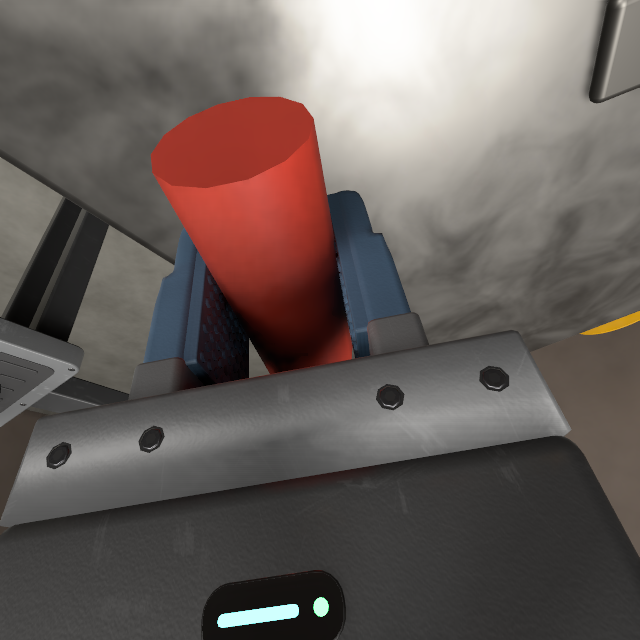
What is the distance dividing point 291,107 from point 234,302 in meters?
0.050

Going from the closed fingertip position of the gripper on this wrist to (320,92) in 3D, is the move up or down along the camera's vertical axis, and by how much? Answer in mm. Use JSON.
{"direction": "up", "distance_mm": 90}

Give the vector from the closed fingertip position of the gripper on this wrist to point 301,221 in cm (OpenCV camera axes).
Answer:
(0.9, 0.3, -4.8)

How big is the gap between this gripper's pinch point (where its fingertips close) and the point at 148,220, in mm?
146

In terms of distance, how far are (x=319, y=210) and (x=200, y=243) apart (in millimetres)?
29

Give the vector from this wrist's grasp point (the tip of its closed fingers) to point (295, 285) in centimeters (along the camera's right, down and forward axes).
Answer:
(0.7, 1.5, -3.5)

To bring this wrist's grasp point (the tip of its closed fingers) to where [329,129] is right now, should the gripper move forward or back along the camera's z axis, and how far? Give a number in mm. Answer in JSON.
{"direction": "forward", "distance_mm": 72}

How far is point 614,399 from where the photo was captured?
1.658 meters

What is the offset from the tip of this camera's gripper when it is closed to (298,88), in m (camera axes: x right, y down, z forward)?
(0.002, -0.091, 0.054)

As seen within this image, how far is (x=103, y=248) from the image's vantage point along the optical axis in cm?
132.2

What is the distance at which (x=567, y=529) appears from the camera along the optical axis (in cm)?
4.8

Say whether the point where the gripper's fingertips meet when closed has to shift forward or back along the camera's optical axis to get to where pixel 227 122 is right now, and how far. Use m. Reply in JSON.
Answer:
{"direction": "back", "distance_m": 0.046}

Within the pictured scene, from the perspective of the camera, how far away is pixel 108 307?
5.142 feet

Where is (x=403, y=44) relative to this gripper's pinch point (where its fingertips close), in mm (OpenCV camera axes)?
(52, -105, 44)

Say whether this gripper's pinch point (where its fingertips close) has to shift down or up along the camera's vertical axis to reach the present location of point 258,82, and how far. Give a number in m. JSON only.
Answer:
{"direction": "up", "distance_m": 0.091}

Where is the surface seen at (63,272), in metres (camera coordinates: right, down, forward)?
(-0.245, -0.045, 0.351)

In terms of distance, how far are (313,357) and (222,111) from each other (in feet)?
0.240

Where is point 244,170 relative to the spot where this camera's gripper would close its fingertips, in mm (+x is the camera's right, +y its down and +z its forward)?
(-1, -4, -59)

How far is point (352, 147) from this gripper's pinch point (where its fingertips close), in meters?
0.115

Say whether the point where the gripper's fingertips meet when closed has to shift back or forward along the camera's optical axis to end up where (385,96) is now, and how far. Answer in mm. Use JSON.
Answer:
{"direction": "forward", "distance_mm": 62}
